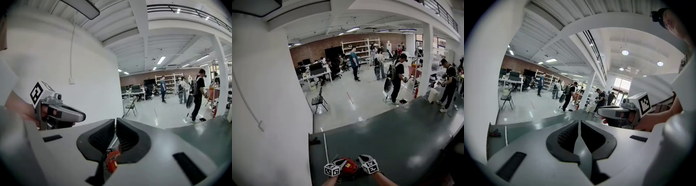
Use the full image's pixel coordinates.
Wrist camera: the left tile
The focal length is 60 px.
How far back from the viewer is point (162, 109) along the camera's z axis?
257.5 cm

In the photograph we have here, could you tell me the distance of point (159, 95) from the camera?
16.979 feet

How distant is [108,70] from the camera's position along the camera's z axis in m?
1.793

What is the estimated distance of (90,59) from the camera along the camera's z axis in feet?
3.764

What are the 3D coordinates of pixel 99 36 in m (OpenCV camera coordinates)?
(-0.473, -1.563, 1.243)

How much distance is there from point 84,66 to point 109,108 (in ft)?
4.186

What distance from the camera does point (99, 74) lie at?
142.6 centimetres

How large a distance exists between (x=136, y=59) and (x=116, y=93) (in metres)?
2.475

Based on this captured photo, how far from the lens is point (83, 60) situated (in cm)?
100.6

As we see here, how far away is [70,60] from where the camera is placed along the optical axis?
0.771m

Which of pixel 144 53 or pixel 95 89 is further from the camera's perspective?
pixel 144 53

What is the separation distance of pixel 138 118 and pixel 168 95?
15.856 ft

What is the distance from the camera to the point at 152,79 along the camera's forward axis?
468.7cm

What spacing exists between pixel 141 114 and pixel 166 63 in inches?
180.46

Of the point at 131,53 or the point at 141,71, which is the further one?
the point at 141,71

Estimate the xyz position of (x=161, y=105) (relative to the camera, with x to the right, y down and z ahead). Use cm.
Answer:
(267.1, 78.3, 302.8)

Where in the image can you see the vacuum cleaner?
(113, 160)

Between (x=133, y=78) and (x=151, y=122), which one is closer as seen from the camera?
(x=151, y=122)
